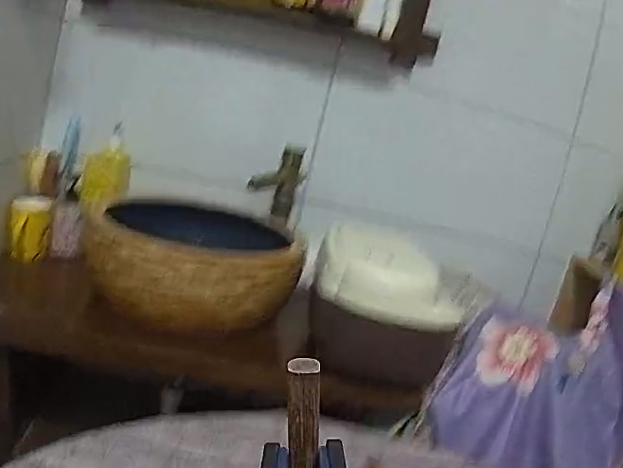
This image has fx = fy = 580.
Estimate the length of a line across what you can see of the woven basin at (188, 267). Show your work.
Actual span: about 34.7 cm
Opposite edges: (83, 244), (292, 291)
Apparent span = sqrt((292 - 83)^2 + (291 - 244)^2) = 214 px
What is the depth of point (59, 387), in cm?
108.2
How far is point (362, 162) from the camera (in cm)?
123.2
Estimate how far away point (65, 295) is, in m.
0.933
